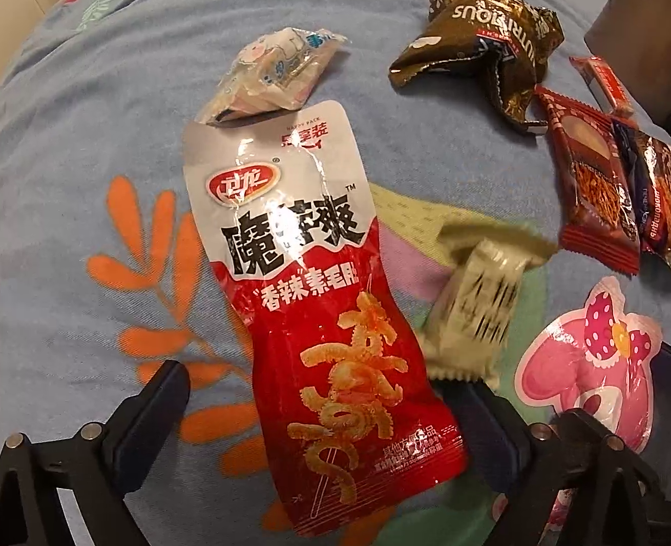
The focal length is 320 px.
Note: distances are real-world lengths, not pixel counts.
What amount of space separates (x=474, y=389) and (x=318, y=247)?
6.1 cm

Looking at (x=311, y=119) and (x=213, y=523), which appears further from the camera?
(x=311, y=119)

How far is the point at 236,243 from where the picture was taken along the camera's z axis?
0.289 feet

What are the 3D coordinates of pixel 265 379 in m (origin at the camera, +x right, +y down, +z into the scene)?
(-0.019, 0.029, 0.081)

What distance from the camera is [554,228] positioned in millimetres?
95

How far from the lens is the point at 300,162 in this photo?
0.313 ft

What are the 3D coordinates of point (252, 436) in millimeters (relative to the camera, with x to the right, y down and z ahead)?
(-24, 47, 80)

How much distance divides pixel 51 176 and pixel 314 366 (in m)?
0.15

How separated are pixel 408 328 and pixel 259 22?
16.2 centimetres

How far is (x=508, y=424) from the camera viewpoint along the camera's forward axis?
6.6 cm

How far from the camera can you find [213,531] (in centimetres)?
7.0

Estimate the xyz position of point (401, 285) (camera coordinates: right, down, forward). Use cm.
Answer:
(1.9, 0.4, 9.1)

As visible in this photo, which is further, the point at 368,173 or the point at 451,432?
the point at 368,173

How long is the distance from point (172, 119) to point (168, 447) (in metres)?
0.12

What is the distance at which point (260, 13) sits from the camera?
4.94 inches

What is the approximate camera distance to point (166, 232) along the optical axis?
0.302ft

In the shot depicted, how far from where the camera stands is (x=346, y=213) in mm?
94

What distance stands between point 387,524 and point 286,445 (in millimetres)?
44

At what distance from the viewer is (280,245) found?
3.45 inches

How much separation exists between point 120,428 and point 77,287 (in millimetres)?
60

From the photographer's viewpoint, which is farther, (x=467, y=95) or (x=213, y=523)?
(x=467, y=95)
